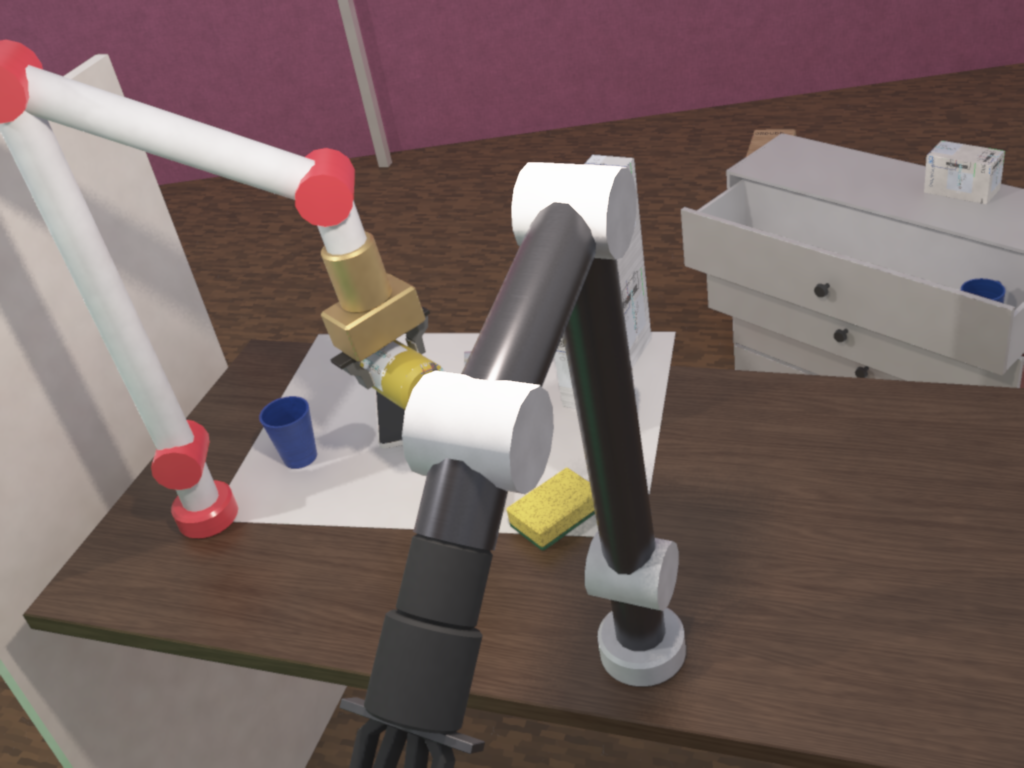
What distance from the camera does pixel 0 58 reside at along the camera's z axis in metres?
1.042

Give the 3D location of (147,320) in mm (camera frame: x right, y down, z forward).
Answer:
(-544, -95, 1634)

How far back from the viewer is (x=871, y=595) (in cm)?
115.8

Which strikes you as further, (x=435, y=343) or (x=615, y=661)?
(x=435, y=343)

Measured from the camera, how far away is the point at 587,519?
4.306 feet

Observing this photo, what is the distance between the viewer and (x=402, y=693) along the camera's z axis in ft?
2.104

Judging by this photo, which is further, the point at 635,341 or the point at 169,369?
the point at 169,369

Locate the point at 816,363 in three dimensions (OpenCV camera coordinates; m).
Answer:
(0.673, -0.045, 2.420)

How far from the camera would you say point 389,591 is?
1.271 metres

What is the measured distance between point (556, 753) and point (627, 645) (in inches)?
43.59

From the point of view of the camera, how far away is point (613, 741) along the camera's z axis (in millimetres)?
2117

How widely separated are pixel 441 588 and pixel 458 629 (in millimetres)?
28

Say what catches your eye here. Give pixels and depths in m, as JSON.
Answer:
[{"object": "cup", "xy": [290, 430], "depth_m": 1.428}]

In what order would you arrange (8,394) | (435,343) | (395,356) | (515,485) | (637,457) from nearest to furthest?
(515,485) < (637,457) < (395,356) < (8,394) < (435,343)

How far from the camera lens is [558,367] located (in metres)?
1.454

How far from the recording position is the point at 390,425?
1.508m

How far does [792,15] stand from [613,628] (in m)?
3.556

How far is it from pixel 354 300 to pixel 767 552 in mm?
541
